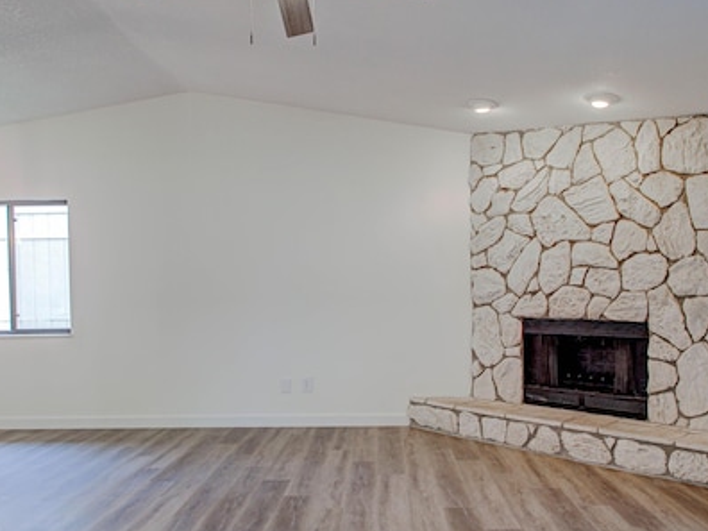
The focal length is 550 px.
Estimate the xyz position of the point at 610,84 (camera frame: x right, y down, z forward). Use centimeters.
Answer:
(165, -115, 354)

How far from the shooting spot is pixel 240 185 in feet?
16.6

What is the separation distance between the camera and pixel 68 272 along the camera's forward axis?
5.09m

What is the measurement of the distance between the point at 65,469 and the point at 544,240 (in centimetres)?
401

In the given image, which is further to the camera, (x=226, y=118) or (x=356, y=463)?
(x=226, y=118)

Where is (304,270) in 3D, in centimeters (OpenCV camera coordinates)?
(-44, 6, 499)

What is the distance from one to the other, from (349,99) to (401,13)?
62.2 inches

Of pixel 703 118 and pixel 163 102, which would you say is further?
pixel 163 102

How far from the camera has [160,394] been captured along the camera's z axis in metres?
4.98

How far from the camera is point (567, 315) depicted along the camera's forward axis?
14.4 feet

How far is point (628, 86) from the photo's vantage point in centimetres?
354

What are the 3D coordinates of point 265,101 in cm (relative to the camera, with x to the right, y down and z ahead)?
(-77, -144, 501)

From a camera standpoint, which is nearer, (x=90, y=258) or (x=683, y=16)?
(x=683, y=16)

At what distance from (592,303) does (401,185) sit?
1.92 metres

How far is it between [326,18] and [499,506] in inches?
114

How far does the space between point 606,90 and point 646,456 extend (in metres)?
2.45

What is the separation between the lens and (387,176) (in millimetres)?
4981

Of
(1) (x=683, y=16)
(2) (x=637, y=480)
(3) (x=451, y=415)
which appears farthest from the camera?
(3) (x=451, y=415)

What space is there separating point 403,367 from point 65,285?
317 cm

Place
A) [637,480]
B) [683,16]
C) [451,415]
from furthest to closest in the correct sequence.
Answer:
[451,415], [637,480], [683,16]

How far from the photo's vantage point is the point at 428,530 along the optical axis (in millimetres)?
2740

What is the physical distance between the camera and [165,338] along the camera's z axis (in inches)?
196

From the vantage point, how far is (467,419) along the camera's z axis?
440 centimetres
